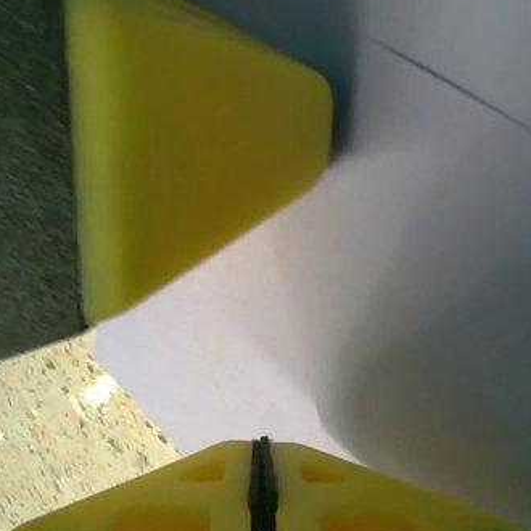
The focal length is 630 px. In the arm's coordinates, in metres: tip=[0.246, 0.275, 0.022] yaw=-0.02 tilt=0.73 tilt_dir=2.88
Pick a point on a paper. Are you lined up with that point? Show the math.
Paper: pixel (509, 248)
Going straight down, the gripper lands at: (328, 422)
Offset right in the picture ≈ 0.026 m
Offset up in the picture ≈ 0.037 m
Picture right, in the arm's axes = (cos(yaw), sin(yaw)) = (cos(-0.02), sin(-0.02)) = (1.000, -0.020)
Picture up, in the arm's axes = (-sin(yaw), cos(yaw)) = (0.020, 1.000)
Move = offset right * picture right + offset up * picture up = 0.026 * (1.000, -0.020) + 0.037 * (0.020, 1.000) = (0.027, 0.036) m
New position = tip + move = (0.246, 0.275) + (0.027, 0.036) = (0.273, 0.311) m
Distance to move = sqrt(0.027^2 + 0.036^2) = 0.045 m
Lined up (within 0.02 m)? 0.045 >= 0.02, so no
